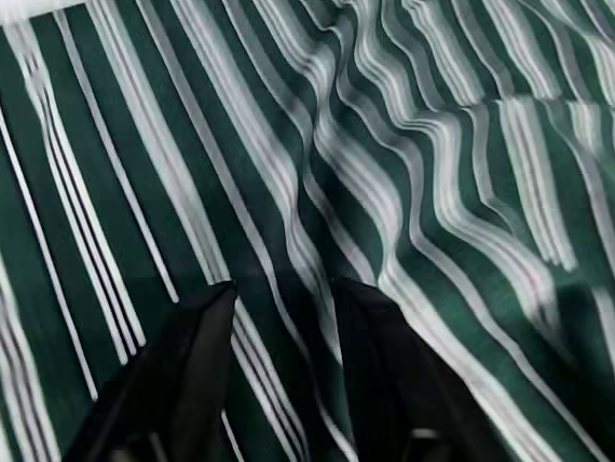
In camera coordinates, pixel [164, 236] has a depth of 11.5 centimeters.
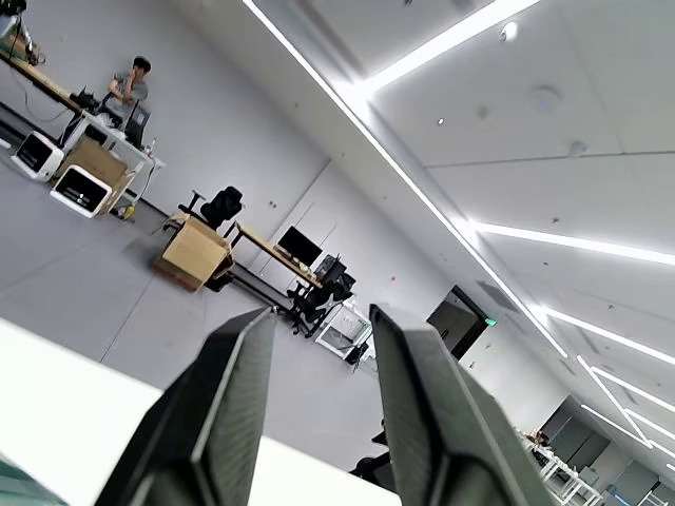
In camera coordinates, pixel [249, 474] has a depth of 7.2 centimeters.
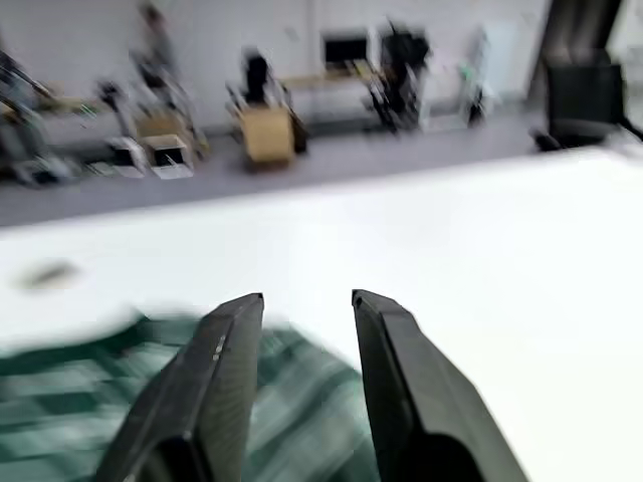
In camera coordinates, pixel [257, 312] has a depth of 9.4 centimeters.
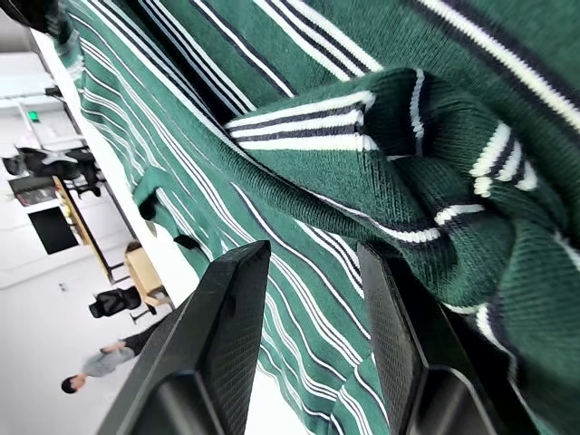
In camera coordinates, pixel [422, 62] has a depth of 6.8 centimeters.
